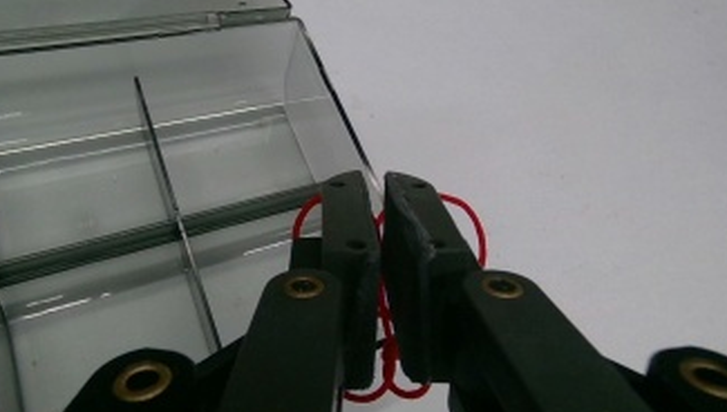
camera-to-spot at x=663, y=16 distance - 34.0 centimeters.
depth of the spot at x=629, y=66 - 30.3 centimeters.
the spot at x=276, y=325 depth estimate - 6.4 centimeters.
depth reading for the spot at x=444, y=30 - 26.6 centimeters.
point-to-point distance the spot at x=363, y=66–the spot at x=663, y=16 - 23.6 centimeters.
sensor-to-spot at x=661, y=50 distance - 32.2 centimeters.
